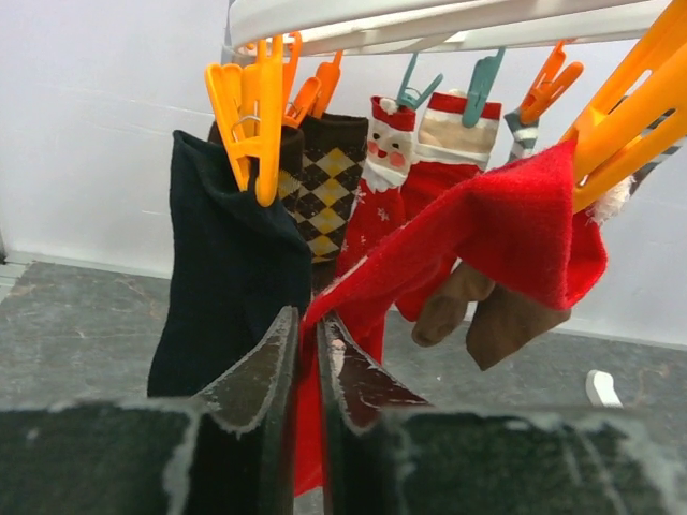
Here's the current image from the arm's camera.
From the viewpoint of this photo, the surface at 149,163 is 22.7 in away.
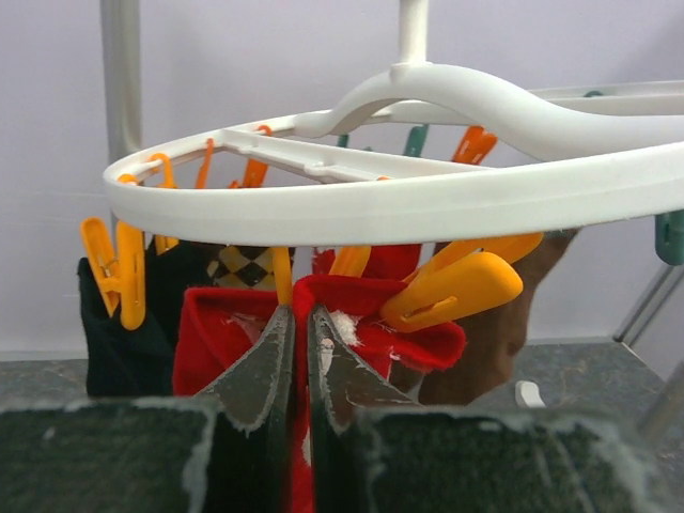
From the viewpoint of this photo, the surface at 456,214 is 4.5 in away.
